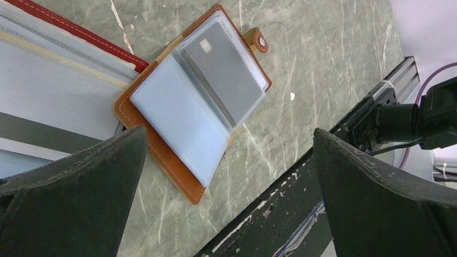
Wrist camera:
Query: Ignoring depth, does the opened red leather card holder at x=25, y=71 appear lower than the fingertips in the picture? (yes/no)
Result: no
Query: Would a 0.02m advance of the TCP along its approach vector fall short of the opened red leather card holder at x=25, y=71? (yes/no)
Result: yes
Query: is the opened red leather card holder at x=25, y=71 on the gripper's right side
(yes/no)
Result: no
